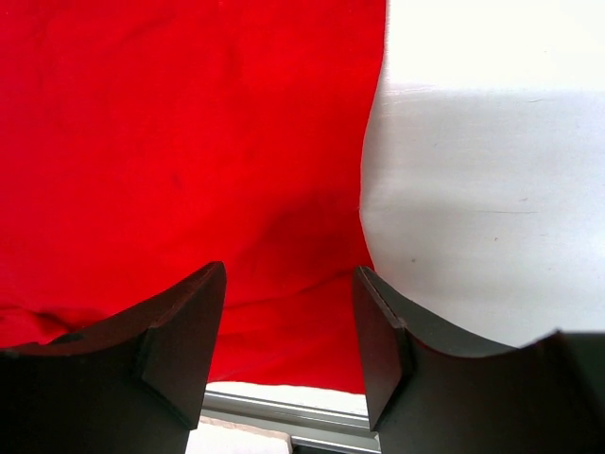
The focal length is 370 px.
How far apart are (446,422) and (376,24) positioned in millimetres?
145

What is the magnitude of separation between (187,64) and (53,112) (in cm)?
9.1

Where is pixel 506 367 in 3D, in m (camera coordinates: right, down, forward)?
(0.024, 0.016, 0.044)

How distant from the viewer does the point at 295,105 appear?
0.559 ft

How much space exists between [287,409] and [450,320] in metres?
0.158

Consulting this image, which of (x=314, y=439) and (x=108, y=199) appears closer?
(x=108, y=199)

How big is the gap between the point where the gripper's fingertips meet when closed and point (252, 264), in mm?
72

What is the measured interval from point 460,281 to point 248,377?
0.527ft

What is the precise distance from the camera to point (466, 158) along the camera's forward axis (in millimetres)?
165

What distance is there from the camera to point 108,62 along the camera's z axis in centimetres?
18.3

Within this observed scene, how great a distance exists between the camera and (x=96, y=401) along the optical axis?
6.0 cm

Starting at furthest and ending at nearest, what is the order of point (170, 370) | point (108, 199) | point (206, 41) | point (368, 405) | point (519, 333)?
point (108, 199), point (519, 333), point (206, 41), point (368, 405), point (170, 370)

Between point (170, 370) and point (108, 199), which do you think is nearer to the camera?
point (170, 370)

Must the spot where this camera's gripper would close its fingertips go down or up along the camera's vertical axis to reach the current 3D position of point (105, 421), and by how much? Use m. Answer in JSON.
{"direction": "down", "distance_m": 0.017}

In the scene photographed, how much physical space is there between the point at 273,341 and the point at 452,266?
4.74 inches

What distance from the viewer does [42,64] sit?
0.192 m

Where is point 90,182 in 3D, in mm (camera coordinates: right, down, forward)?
(-129, -31, 222)

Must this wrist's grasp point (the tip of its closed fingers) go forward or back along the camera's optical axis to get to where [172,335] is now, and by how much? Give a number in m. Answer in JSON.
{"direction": "back", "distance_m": 0.057}

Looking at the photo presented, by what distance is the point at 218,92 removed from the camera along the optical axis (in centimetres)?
17.6

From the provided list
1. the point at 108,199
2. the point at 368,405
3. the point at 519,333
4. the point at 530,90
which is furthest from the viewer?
the point at 108,199

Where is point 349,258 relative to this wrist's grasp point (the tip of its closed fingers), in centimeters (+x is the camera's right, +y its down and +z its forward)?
(3.2, -0.2, 5.4)

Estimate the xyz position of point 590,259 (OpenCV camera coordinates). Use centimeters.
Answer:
(13.6, 1.3, 17.3)

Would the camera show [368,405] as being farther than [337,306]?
No

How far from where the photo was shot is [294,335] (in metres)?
0.234

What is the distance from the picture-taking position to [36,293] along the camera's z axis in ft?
0.928

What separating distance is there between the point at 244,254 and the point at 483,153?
135 mm

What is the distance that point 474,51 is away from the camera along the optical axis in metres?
0.145
